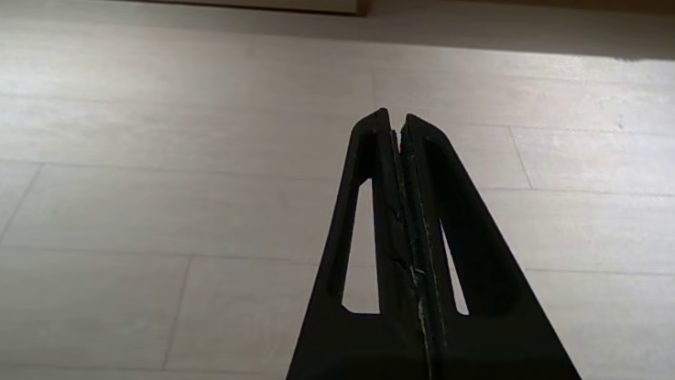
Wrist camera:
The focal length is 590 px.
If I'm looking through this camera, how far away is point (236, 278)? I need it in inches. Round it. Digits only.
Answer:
36
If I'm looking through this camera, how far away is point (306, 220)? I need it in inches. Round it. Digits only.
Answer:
39
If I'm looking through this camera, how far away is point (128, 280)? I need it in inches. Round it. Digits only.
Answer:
35
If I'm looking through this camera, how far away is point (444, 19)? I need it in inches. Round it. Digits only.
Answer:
60
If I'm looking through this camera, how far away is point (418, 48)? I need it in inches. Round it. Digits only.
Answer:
56
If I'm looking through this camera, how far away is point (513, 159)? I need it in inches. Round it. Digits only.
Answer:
45
